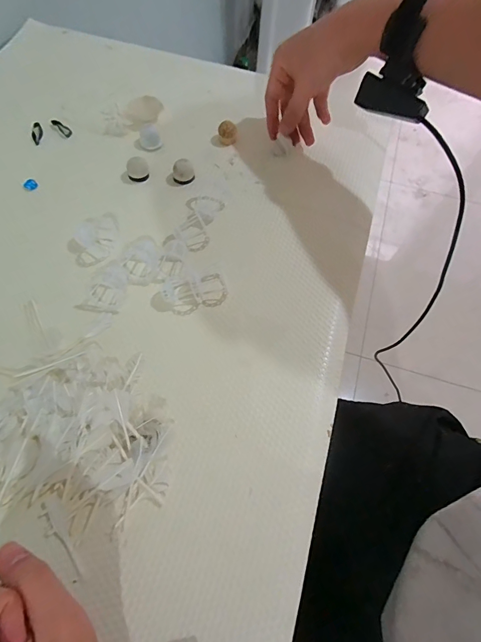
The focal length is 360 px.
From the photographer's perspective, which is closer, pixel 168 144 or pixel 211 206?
pixel 211 206

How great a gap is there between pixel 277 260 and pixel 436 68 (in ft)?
0.74

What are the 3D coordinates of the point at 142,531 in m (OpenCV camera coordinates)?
(-0.081, 0.173, 0.295)

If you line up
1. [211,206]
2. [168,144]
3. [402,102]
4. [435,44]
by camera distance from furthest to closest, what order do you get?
[168,144]
[211,206]
[402,102]
[435,44]

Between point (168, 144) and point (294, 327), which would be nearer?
point (294, 327)

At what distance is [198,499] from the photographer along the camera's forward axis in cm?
30.7

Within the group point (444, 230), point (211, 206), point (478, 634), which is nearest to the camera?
point (478, 634)

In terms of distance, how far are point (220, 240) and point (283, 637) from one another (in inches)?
14.48

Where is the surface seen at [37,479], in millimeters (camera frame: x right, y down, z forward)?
(-168, 131, 296)

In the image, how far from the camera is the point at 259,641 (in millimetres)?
267

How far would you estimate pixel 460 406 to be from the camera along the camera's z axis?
109.8 cm

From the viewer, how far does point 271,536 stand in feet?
0.98

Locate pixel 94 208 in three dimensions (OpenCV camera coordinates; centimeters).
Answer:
(-17.5, -13.5, 43.0)

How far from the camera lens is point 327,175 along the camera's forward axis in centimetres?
46.8

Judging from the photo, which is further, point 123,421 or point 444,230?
point 444,230

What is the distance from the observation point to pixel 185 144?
480mm

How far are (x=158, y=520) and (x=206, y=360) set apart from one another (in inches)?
5.67

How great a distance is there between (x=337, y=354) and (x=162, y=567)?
245 millimetres

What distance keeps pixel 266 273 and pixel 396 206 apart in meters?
1.23

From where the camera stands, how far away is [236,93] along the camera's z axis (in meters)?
0.53

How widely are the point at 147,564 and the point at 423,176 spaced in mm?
1639

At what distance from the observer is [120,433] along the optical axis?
31.6cm

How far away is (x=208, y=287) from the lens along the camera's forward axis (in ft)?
1.28
